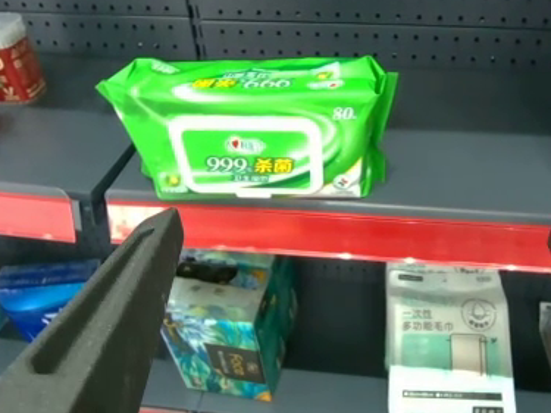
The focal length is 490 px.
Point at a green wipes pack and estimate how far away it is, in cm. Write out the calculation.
Location: (260, 130)
Opposite edges: (127, 129), (384, 127)
Apparent size = sqrt((384 - 127)**2 + (129 - 127)**2) = 257 px
Real size ~ 19.4 cm
Distance from the camera = focal length * real size / apparent size = 490 * 19.4 / 257 = 37.0 cm
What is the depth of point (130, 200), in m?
0.411
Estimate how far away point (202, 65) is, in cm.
37.7
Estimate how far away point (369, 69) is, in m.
0.363
